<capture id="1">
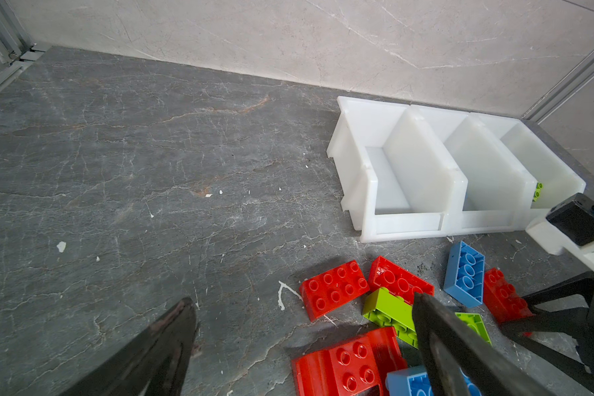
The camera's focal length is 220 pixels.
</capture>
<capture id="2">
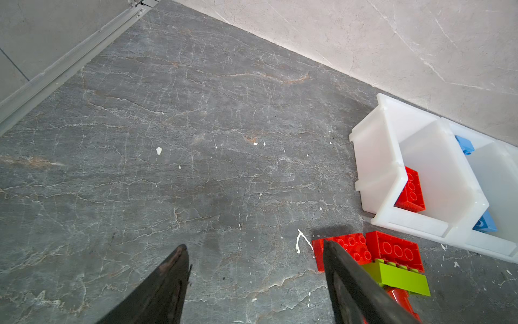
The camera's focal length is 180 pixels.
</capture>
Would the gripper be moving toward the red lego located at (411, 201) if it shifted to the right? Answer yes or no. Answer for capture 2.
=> yes
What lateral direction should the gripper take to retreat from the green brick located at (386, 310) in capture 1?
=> left
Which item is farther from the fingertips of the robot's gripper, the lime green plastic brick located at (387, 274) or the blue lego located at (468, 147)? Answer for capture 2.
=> blue lego
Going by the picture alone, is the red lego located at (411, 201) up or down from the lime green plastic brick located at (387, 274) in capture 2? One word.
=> up
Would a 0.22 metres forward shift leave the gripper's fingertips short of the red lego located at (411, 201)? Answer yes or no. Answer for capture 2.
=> no
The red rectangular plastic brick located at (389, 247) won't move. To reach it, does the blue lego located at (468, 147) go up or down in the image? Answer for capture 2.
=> down
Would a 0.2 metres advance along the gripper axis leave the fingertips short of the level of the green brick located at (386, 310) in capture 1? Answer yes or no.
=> no
